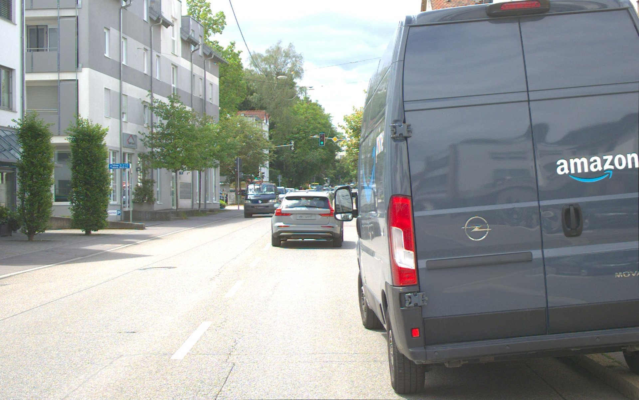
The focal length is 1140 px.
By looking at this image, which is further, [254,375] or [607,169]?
[254,375]

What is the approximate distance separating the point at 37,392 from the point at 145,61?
52495 millimetres

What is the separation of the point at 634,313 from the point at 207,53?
69.9 metres

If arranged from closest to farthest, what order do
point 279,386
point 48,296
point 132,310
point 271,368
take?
point 279,386 < point 271,368 < point 132,310 < point 48,296

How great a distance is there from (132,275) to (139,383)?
12511 mm

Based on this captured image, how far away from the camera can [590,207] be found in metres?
7.44

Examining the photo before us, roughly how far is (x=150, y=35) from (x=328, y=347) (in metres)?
51.7

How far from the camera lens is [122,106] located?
55.5 m

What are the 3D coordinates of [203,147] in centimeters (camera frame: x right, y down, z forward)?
(-597, -251, 5959)

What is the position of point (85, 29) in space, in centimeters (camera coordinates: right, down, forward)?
(-1054, -751, 5188)

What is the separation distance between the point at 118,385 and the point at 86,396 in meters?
0.48

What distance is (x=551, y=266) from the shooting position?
24.4 ft

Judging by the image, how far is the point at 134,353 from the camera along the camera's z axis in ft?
35.8

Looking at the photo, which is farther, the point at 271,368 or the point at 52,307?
the point at 52,307

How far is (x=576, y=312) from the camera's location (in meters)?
7.42

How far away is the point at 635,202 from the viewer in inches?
293

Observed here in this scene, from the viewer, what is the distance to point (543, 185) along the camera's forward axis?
7.46m

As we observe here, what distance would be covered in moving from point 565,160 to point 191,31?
6498 centimetres

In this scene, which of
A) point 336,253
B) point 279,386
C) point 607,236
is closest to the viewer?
point 607,236

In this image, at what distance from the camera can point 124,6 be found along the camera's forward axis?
55972 millimetres

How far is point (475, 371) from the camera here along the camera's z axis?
305 inches

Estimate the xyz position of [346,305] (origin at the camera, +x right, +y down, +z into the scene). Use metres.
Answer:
(0.40, 1.47, 15.51)

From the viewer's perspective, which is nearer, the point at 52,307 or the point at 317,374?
the point at 317,374
